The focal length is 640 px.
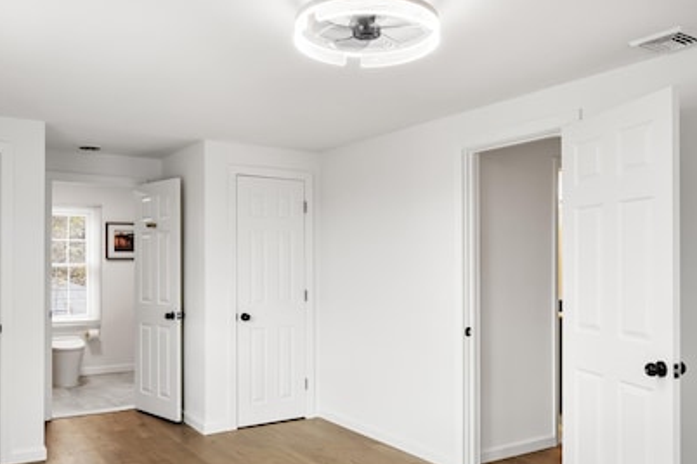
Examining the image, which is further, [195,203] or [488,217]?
[195,203]

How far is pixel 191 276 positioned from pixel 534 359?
2.80 m

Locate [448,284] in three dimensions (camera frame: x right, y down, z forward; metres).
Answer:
(0.67, 0.36, 4.24)

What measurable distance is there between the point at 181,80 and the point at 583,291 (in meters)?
2.37

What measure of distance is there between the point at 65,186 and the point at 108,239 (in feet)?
2.63

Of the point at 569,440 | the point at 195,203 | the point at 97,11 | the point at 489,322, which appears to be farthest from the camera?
the point at 195,203

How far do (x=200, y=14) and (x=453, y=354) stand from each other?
265cm

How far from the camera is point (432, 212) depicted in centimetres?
438

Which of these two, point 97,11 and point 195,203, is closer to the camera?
point 97,11

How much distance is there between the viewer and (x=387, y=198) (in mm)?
4838

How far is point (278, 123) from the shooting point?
4508mm

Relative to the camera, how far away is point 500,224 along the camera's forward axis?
4.48 meters

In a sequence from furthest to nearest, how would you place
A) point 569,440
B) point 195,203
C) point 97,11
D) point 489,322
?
1. point 195,203
2. point 489,322
3. point 569,440
4. point 97,11

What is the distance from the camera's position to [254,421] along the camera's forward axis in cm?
522

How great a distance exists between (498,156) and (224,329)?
2.51 metres

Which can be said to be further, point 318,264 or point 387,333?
point 318,264

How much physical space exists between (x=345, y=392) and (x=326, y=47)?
3407 millimetres

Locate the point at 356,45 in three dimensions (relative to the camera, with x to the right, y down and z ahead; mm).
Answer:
(32, -760, 2657)

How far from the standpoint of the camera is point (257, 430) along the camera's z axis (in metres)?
5.10

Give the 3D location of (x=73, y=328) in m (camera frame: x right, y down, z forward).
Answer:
(-3.33, 1.17, 7.67)

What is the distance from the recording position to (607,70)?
3.25 metres

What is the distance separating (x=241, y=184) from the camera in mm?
5263

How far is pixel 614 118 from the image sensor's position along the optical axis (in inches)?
118
